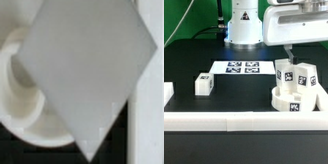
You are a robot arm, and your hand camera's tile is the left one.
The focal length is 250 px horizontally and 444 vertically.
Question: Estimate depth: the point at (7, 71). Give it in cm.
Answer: 17.1 cm

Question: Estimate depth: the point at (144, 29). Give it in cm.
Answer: 8.5 cm

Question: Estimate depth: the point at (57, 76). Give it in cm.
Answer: 8.8 cm

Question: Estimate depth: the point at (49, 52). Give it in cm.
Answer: 8.6 cm

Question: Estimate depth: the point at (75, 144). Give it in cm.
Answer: 20.3 cm

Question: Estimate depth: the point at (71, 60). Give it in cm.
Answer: 8.7 cm

